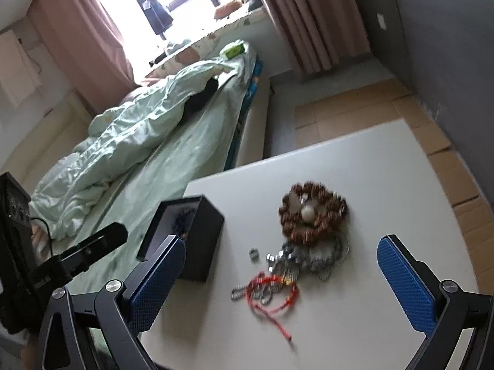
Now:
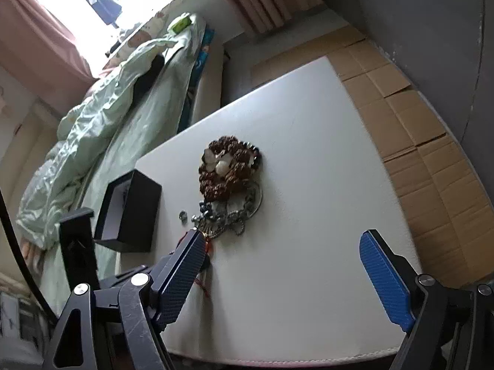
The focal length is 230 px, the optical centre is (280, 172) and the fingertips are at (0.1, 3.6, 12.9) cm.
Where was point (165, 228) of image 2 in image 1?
[228, 262]
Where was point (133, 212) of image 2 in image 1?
[196, 239]
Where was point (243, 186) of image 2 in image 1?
[333, 235]
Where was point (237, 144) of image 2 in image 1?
[326, 193]
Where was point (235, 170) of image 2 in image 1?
[329, 220]
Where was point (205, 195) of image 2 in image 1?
[291, 238]
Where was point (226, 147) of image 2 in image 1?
[315, 194]
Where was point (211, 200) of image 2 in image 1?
[294, 244]
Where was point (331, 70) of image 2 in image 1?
[411, 134]
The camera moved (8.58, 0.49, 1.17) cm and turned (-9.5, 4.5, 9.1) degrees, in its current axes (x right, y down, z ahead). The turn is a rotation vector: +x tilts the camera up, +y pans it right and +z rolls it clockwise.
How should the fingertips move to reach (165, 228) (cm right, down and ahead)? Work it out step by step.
Same point in image 1: (228, 262)
Lens distortion: too large to triangulate
Estimated depth ~ 29.0 cm
Right of the camera ~ -16.3 cm
Down from the camera ~ 8.0 cm
Offset = (right, down, depth) - fingertips = (-16.3, 8.0, 29.0) - (0.1, 3.6, 12.9) = (-16.4, 4.4, 16.1) cm
Would the fingertips close on that exact spot? no
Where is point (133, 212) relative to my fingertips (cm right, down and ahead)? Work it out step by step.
Same point in image 1: (196, 239)
Lens distortion: too large to triangulate
Estimated depth ~ 27.6 cm
Right of the camera ~ -20.8 cm
Down from the camera ~ 5.7 cm
Offset = (right, down, depth) - fingertips = (-20.8, 5.7, 27.6) - (0.1, 3.6, 12.9) = (-20.9, 2.1, 14.7) cm
Would the fingertips close on that exact spot? no
